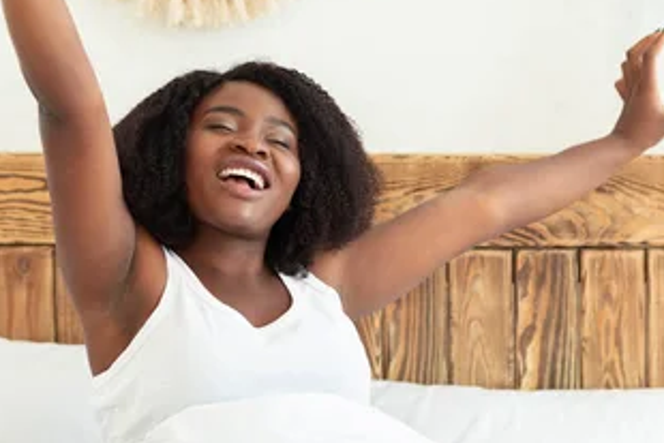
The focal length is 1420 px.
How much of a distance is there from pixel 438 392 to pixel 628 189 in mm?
359

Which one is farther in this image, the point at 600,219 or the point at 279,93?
the point at 600,219

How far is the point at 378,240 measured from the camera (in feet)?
5.01

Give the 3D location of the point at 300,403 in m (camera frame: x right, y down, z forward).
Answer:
(-0.03, 0.16, 1.23)

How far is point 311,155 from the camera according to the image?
1452 mm

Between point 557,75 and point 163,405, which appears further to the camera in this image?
point 557,75

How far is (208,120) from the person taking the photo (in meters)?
1.39

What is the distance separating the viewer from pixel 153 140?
1.39 meters

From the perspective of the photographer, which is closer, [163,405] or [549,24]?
[163,405]

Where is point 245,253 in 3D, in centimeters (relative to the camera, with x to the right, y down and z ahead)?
(-9, 3, 142)

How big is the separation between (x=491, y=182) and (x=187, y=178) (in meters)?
0.37

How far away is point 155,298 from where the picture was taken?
134cm

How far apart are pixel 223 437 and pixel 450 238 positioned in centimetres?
44

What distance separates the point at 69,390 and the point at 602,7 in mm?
869

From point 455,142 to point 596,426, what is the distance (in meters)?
0.48

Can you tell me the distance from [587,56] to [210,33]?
51 cm

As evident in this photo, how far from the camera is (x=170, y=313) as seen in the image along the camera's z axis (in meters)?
1.33

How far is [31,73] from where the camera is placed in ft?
3.75

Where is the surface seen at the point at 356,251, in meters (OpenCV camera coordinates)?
(0.03, 0.03, 1.52)

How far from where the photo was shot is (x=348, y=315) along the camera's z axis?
1.51 m

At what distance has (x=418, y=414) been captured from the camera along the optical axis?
5.51 ft
